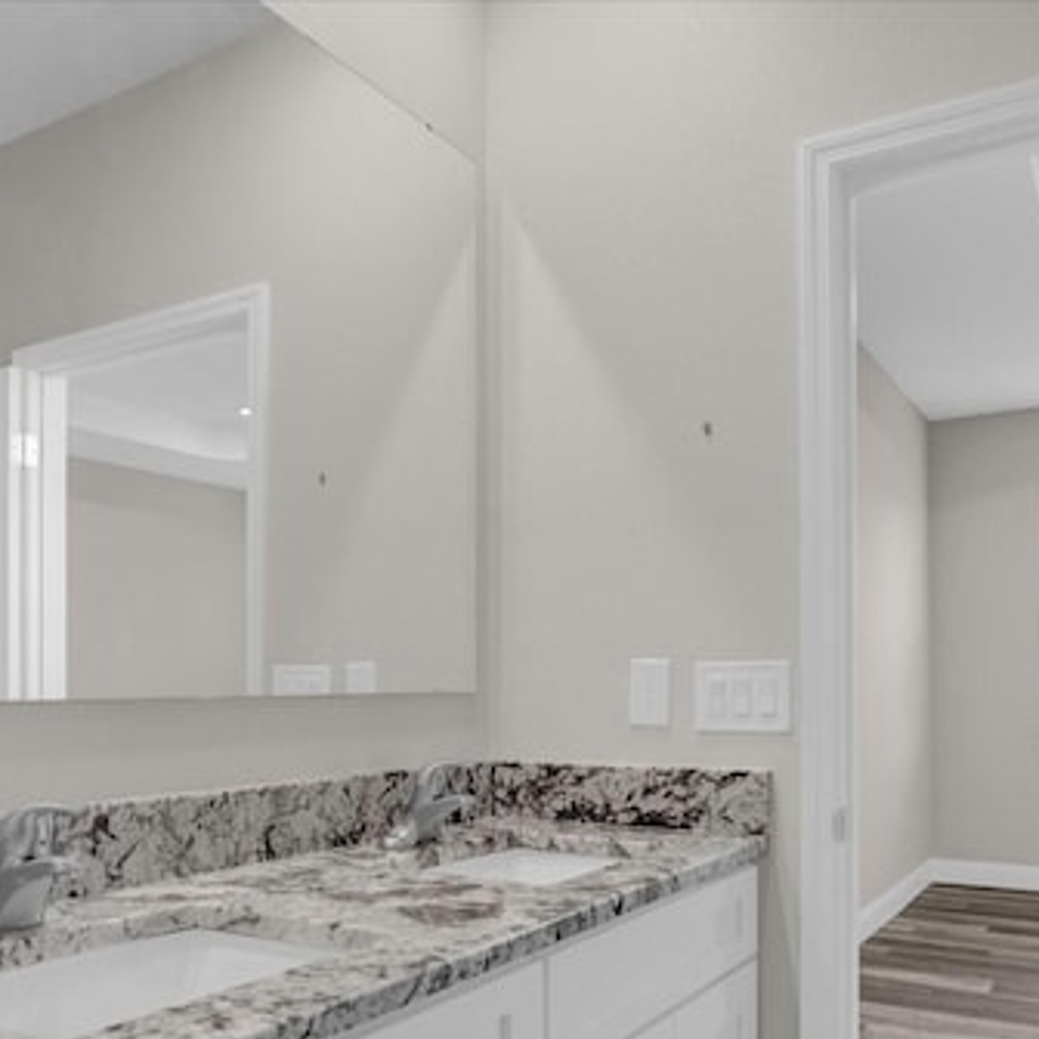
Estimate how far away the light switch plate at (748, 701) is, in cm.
201.2
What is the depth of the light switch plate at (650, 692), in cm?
211.7
